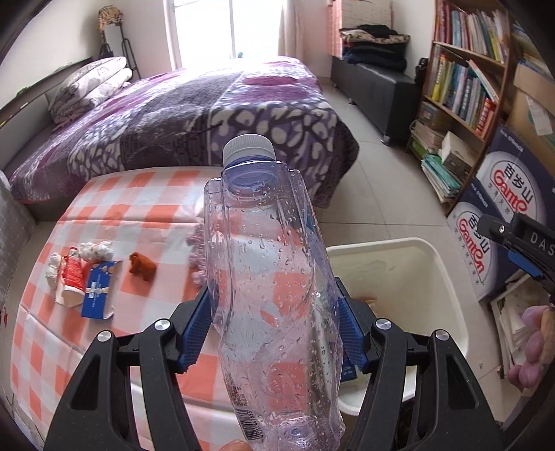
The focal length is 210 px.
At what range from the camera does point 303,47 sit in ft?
5.196

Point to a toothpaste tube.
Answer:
[71, 274]

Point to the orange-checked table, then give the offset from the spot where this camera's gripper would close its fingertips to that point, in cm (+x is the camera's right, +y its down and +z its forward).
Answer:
(104, 208), offset (-34.8, -7.9, 20.7)

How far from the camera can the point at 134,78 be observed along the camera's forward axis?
1.701 metres

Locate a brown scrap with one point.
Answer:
(143, 267)

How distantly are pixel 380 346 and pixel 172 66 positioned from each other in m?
2.819

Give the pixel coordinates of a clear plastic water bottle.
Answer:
(271,278)

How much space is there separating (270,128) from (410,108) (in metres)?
0.873

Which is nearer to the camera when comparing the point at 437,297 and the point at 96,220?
the point at 437,297

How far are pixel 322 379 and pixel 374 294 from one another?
395 millimetres

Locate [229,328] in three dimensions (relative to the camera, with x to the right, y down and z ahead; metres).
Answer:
(-0.020, 0.043, 0.086)

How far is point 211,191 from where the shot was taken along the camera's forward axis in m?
0.107

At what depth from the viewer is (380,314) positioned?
43.2 centimetres

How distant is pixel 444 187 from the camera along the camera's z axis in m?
0.616

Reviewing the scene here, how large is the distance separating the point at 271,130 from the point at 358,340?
0.418 m

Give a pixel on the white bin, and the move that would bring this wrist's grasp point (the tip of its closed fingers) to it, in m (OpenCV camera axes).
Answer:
[445, 279], offset (0.263, 0.041, 0.112)

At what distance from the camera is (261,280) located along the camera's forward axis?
0.089m

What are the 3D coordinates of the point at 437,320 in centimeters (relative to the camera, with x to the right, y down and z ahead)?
(26.5, 14.7, 24.7)

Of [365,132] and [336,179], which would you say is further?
[365,132]

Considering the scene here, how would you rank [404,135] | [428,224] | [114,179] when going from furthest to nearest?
[404,135]
[428,224]
[114,179]

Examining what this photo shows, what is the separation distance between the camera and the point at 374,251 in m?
0.291

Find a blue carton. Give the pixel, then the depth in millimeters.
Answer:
[99, 291], 221 millimeters

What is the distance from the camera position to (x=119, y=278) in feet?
0.838
